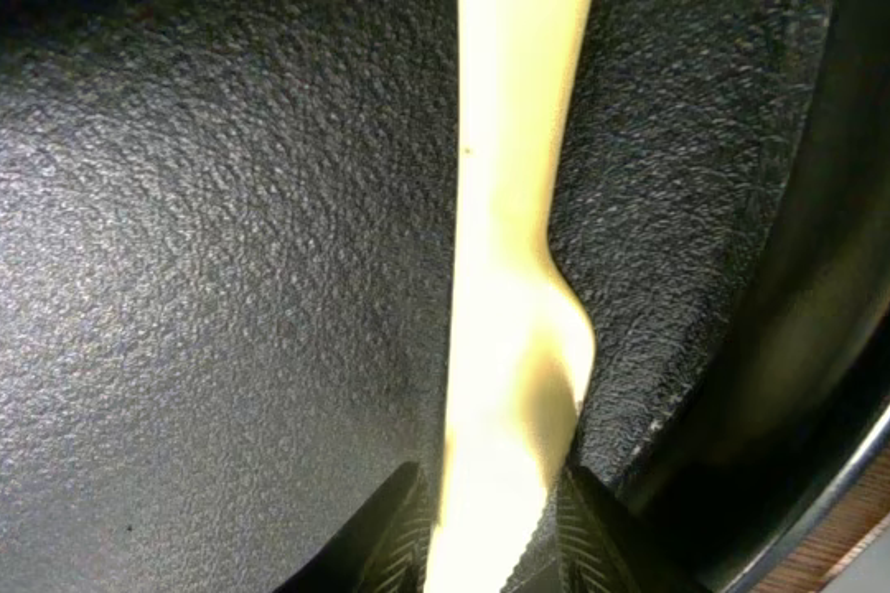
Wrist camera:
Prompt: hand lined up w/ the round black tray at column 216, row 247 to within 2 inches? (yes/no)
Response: no

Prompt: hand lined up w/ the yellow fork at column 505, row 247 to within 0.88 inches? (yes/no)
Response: no

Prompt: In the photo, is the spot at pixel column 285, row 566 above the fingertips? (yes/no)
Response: no

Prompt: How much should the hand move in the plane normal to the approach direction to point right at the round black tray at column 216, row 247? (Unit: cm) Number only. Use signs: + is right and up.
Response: -4.4, 4.3

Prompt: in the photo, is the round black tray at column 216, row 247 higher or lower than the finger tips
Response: higher

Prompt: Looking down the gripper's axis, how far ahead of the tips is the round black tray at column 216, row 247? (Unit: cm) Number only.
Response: 0.8

